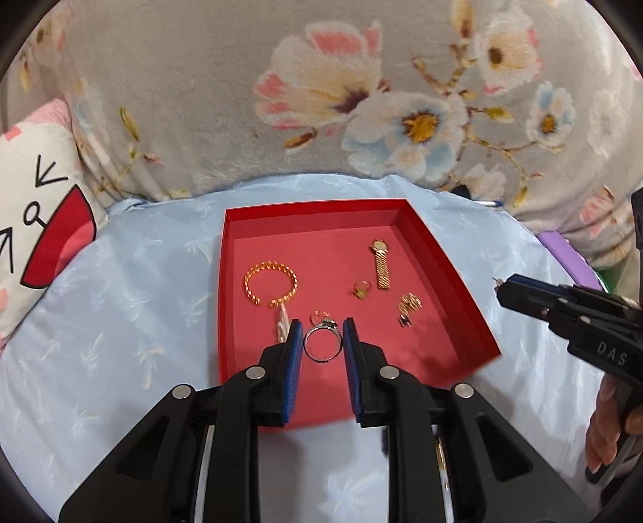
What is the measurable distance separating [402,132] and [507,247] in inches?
10.72

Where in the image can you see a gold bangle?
(271, 283)

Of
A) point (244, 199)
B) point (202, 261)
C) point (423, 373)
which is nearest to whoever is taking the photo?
point (423, 373)

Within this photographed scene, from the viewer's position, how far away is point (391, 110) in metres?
0.32

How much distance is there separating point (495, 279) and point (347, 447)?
30.5cm

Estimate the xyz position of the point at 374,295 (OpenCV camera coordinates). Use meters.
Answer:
(0.060, 0.039, 0.272)

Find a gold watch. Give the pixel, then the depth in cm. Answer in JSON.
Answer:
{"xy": [382, 262], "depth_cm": 30.2}

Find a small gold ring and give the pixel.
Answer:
(361, 289)

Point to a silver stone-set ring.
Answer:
(322, 340)

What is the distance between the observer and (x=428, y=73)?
0.848 feet

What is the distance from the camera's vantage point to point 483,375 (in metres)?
0.21

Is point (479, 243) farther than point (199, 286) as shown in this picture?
Yes

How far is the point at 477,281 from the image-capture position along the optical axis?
0.30 metres

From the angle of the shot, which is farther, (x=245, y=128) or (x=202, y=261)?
(x=245, y=128)

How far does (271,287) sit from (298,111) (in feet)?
0.83

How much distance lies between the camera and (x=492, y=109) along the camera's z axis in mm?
293

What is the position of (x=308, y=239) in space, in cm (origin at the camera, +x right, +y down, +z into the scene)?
(-1.8, -2.8, 32.1)

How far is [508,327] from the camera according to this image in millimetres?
258

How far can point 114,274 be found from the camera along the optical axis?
0.25 m

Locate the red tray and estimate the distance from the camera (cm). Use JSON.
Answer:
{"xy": [442, 257], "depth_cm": 26.4}

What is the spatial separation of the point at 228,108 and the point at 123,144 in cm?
20.6

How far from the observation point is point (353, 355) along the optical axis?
0.295 ft
